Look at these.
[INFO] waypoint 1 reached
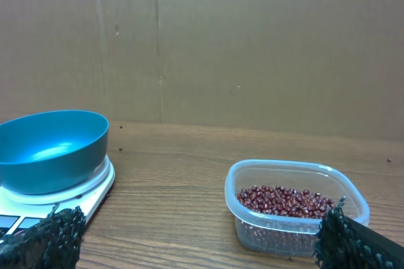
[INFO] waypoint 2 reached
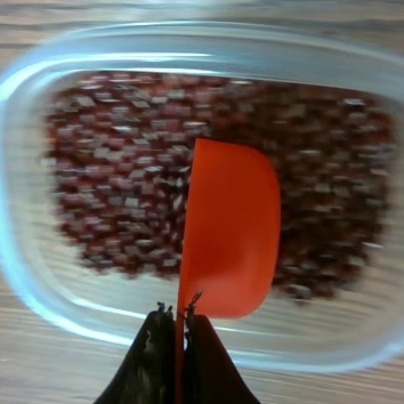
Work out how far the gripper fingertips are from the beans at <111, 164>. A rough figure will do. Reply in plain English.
Straight-line range from the fingertips to the beans at <111, 164>: 8 centimetres.
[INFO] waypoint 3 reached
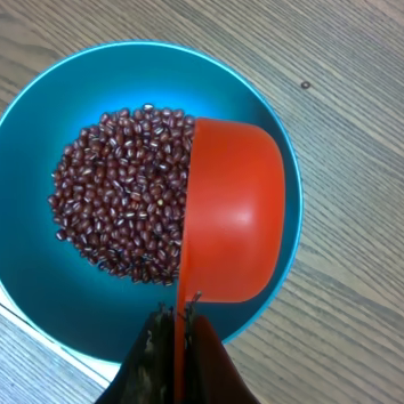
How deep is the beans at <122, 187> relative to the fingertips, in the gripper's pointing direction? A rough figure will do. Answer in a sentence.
The beans at <122, 187> lie ahead of the gripper tips, along the gripper axis, by 15 centimetres.
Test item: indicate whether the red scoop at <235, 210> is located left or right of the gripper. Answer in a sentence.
To grasp the red scoop at <235, 210>, the jaws have to slide right.
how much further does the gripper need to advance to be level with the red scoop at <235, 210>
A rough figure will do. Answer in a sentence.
The along-axis distance from the fingertips to the red scoop at <235, 210> works out to 2 centimetres.
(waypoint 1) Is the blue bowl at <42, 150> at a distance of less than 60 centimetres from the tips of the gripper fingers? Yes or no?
yes
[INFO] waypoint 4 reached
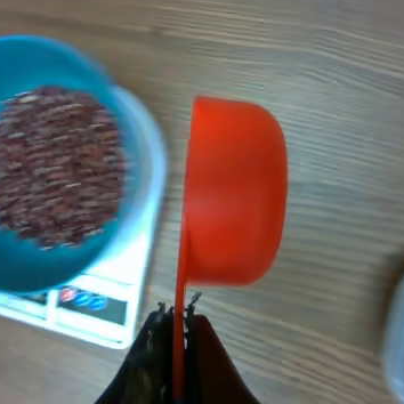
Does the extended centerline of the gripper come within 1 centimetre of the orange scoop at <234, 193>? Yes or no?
no
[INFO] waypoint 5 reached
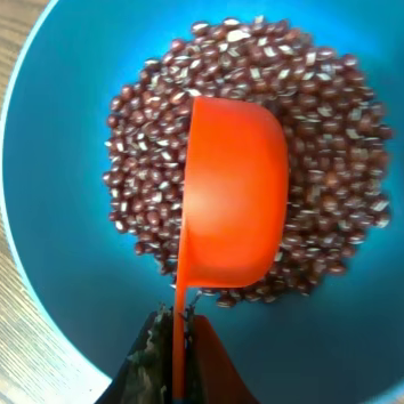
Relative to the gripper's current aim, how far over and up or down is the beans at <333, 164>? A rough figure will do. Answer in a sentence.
The lateral and vertical move bringing the gripper in line with the beans at <333, 164> is 6 centimetres right and 2 centimetres up.
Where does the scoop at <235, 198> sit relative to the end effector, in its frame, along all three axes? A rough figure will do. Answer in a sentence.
In the end effector's own frame, reaching the scoop at <235, 198> takes a move of 1 centimetre right, 3 centimetres up and 2 centimetres forward.
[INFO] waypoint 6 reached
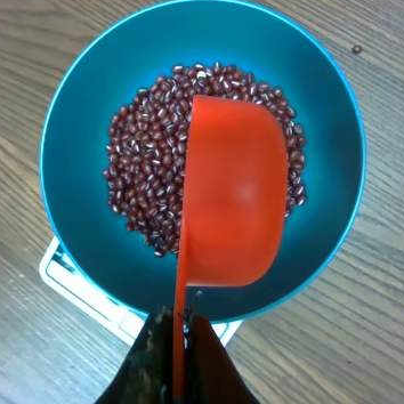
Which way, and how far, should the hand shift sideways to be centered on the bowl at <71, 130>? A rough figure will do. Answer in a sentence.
The left/right displacement of the bowl at <71, 130> relative to the tool tip is 7 centimetres left.
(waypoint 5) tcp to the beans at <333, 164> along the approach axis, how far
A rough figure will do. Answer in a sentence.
The axial distance from the jaws to the beans at <333, 164> is 7 centimetres.
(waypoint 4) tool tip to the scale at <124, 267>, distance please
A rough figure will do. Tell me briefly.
Distance from the fingertips to the scale at <124, 267>: 22 centimetres.
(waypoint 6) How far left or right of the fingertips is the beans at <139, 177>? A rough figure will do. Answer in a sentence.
Compared with the fingertips, the beans at <139, 177> sit off to the side by 3 centimetres left.
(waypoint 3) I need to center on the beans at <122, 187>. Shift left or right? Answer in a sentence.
The lateral correction needed for the beans at <122, 187> is to the left.
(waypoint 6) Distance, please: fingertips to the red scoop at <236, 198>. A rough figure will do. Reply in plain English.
Distance from the fingertips to the red scoop at <236, 198>: 4 centimetres.
